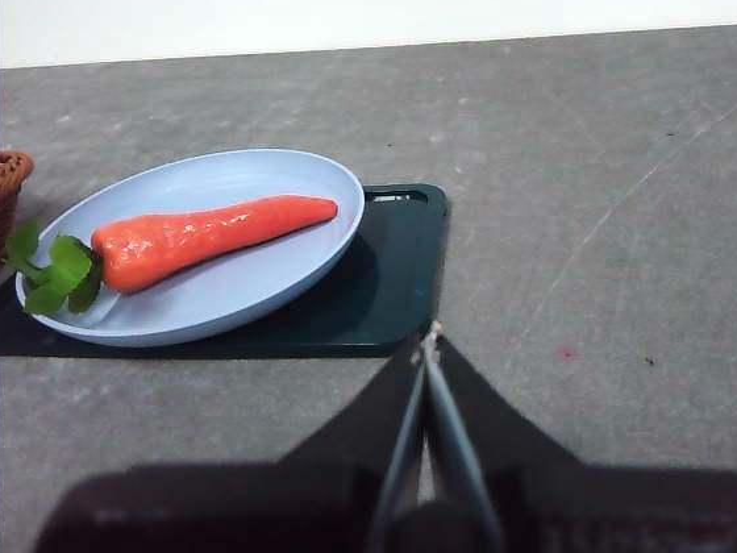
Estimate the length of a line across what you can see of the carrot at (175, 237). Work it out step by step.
Real size: about 11.0 cm
Edge pixels: (102, 265), (289, 194)
Apparent size = sqrt((289 - 102)^2 + (265 - 194)^2) = 200 px
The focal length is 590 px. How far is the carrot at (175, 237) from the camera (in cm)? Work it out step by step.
Distance from the camera = focal length * real size / apparent size = 590 * 11.0 / 200 = 32.5 cm
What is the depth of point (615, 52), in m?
0.638
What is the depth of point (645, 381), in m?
0.265
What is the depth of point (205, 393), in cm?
28.4
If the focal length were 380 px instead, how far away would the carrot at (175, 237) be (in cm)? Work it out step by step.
Distance from the camera = focal length * real size / apparent size = 380 * 11.0 / 200 = 20.9 cm
